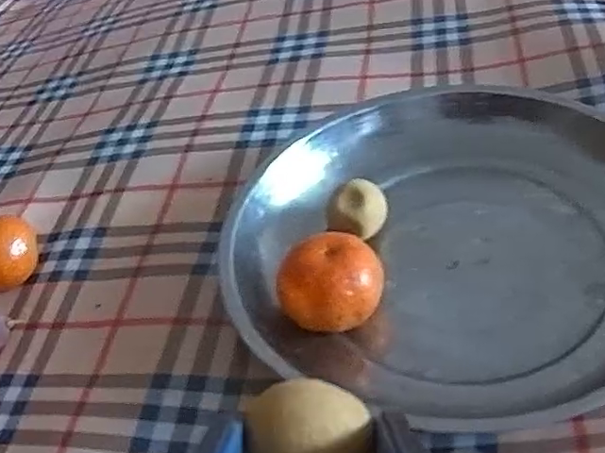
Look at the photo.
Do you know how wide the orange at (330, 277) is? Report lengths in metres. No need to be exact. 0.04
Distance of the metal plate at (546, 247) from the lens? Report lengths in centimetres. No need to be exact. 31
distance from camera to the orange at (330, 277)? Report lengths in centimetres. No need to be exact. 28
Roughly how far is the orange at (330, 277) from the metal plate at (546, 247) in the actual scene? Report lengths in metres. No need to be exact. 0.11
